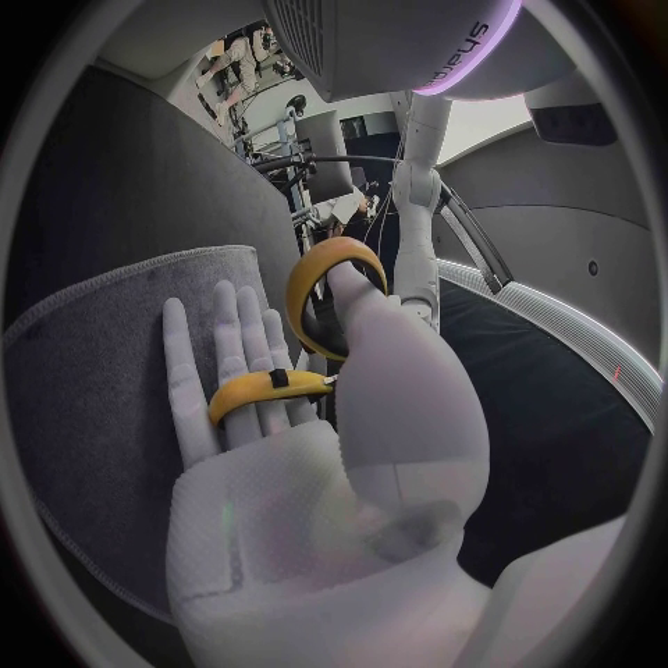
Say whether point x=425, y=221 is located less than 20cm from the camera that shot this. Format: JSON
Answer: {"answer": false}
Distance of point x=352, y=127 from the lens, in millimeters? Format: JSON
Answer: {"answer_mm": 2198}
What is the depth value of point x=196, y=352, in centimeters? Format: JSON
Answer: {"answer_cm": 13.2}
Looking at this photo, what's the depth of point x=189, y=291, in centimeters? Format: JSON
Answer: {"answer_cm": 13.3}
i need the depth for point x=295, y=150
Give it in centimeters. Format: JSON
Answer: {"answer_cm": 113.5}
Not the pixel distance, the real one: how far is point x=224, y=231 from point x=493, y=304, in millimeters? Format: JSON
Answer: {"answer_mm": 2287}
